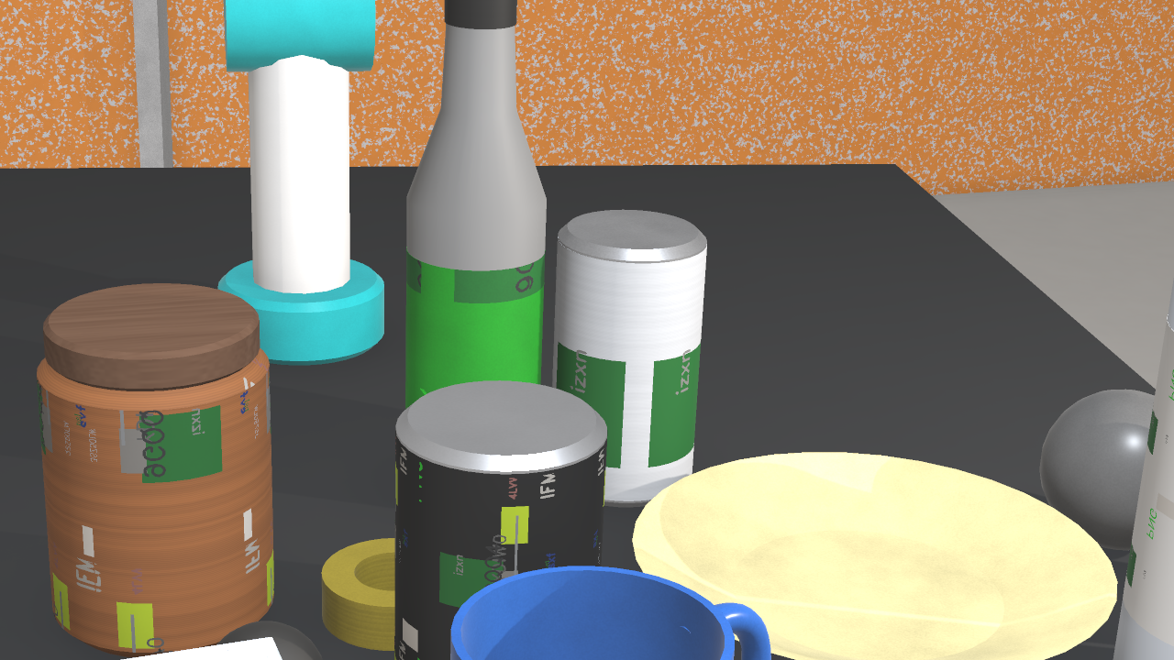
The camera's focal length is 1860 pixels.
Is the ball near (x=1099, y=463) nearer to the camera than the surface at (x=1006, y=341), or the other way round?
[A] the ball near (x=1099, y=463)
[B] the surface at (x=1006, y=341)
=> [A] the ball near (x=1099, y=463)
I need to know which of the surface at (x=470, y=522) and the bottle near (x=475, y=219) is farther from the camera.
[A] the surface at (x=470, y=522)
[B] the bottle near (x=475, y=219)
=> [B] the bottle near (x=475, y=219)
checking depth order, the plate near (x=880, y=558) or the surface at (x=333, y=94) nearer the camera?
[A] the surface at (x=333, y=94)
[B] the plate near (x=880, y=558)
=> [B] the plate near (x=880, y=558)
Can you tell if the surface at (x=836, y=19) is closer to the camera than the can near (x=633, y=341)?
[A] Yes
[B] No
=> [B] No
Estimate the distance between the camera and the surface at (x=323, y=427).
[A] 1.417 m
[B] 0.906 m
[C] 0.579 m
=> [B] 0.906 m
I'd like the distance from the camera to the surface at (x=391, y=143).
[A] 3.309 m
[B] 0.656 m
[C] 1.125 m
[D] 1.929 m
=> [A] 3.309 m
Guess how far the surface at (x=743, y=126) is from the lens.
[A] 6.142 m
[B] 3.518 m
=> [B] 3.518 m
I'd like to know the distance between the ball near (x=1099, y=463) and the surface at (x=1006, y=341).
[A] 0.280 m
[B] 0.148 m
[C] 0.078 m
=> [A] 0.280 m
